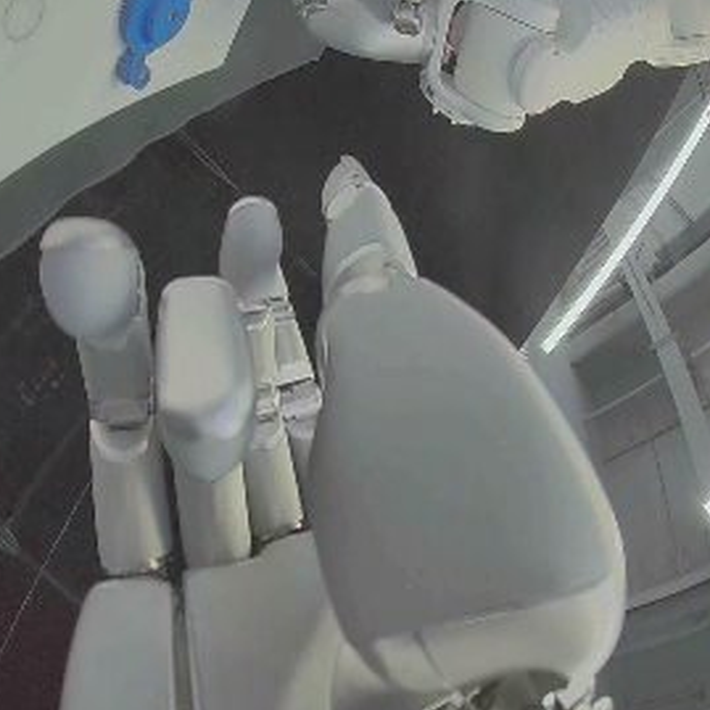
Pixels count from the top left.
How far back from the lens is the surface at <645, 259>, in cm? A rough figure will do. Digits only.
215
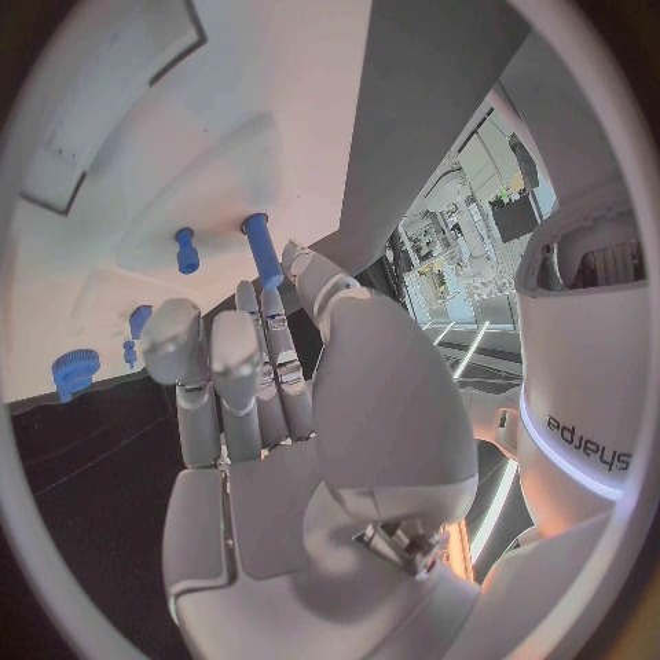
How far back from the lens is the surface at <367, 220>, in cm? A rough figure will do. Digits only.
25
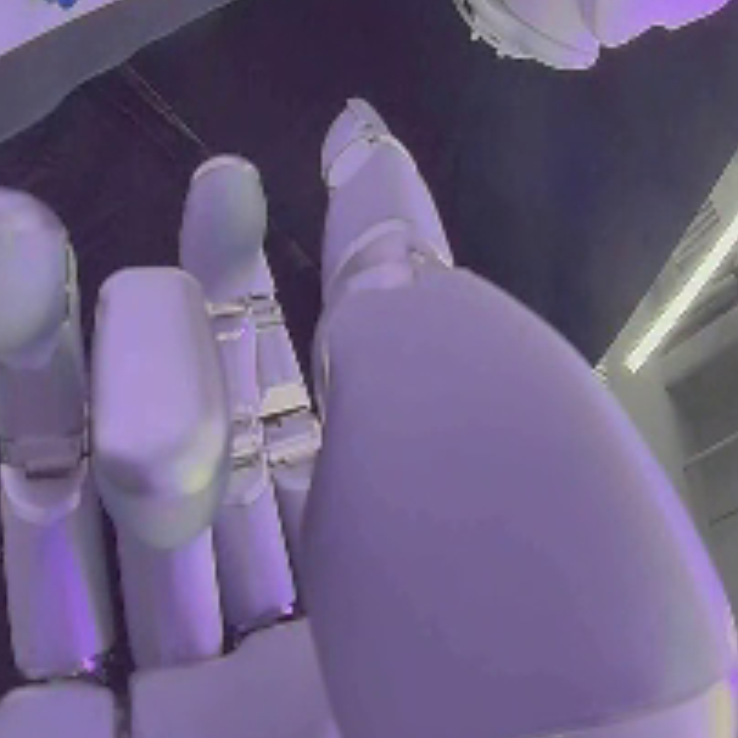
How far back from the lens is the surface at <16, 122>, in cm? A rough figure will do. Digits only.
26
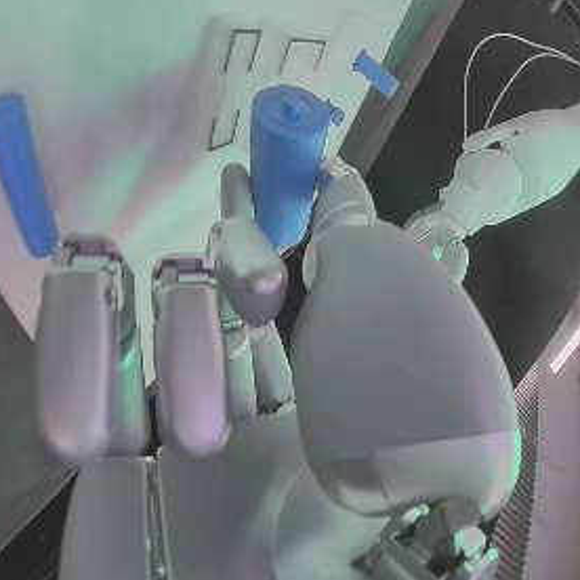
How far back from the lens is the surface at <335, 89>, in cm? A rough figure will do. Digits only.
23
